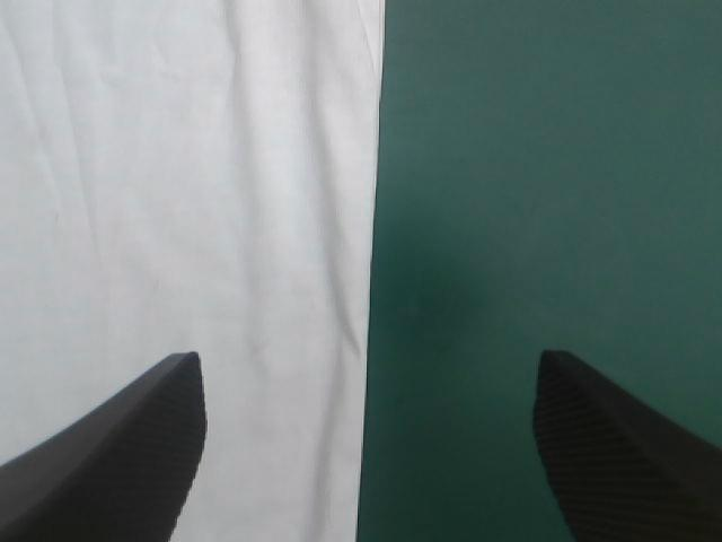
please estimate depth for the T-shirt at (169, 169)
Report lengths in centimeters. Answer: 25.3
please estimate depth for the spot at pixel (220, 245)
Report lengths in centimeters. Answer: 25.3
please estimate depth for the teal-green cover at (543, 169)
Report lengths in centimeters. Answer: 24.8
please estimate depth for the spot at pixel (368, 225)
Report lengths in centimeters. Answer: 24.8
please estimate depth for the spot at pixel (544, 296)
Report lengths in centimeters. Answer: 24.9
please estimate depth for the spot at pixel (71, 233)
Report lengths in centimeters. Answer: 25.6
